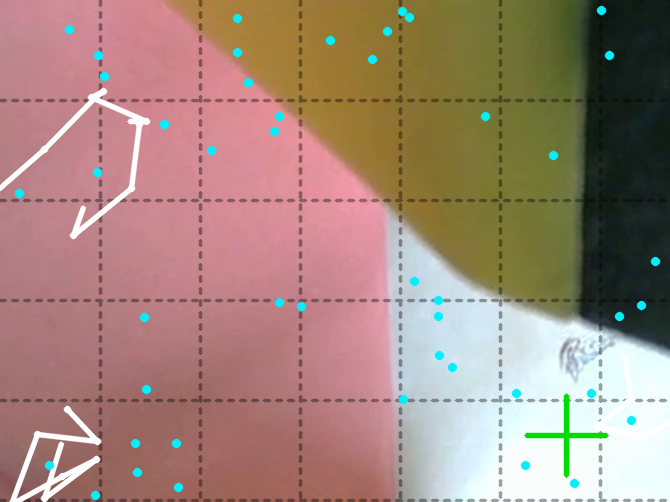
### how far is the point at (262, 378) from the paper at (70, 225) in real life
roughly 2.2 centimetres

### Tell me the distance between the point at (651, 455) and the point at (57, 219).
About 10.1 centimetres apart.

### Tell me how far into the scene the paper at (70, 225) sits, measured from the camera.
6.1 centimetres.

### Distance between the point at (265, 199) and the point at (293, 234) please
roughly 0.4 centimetres

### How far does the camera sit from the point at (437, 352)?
Somewhere near 8.9 centimetres.

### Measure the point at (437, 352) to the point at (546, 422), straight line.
Just about 2.6 centimetres.

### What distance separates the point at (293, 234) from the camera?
Estimated at 7.3 centimetres.

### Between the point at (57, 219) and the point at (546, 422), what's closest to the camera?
That would be the point at (57, 219).

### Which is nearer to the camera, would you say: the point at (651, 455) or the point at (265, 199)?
The point at (265, 199) is nearer.

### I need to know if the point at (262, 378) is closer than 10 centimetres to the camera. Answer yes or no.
Yes.

